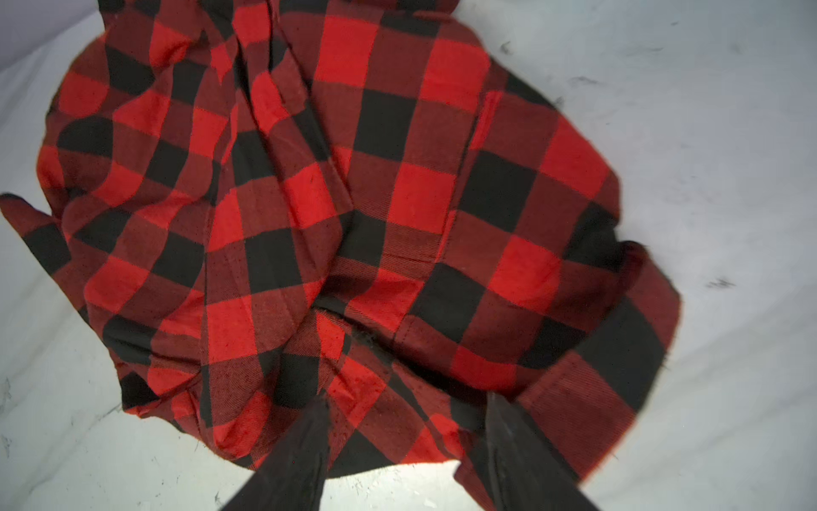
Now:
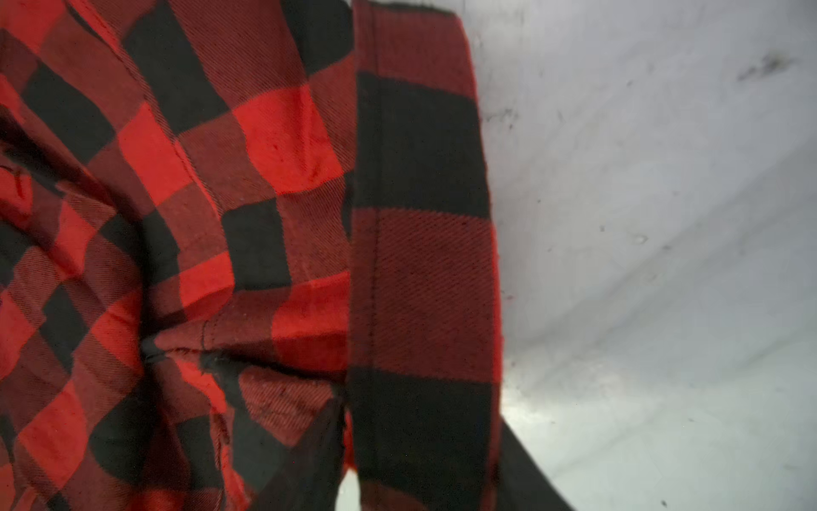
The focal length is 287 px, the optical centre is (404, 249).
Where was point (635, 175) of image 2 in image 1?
hidden
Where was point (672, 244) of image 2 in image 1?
[667, 367]
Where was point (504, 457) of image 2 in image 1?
on the gripper
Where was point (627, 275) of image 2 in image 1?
hidden
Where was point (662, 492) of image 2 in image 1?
out of view
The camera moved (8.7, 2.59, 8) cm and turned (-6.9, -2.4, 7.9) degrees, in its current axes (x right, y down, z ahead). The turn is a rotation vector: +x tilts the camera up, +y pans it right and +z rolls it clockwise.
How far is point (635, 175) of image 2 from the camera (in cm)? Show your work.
Same point in image 1: hidden, so can't triangulate
Estimated depth ~ 10.1 cm
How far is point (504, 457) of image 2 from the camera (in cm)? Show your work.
Same point in image 1: it moves with the camera, so can't triangulate
Estimated depth ~ 6.8 cm
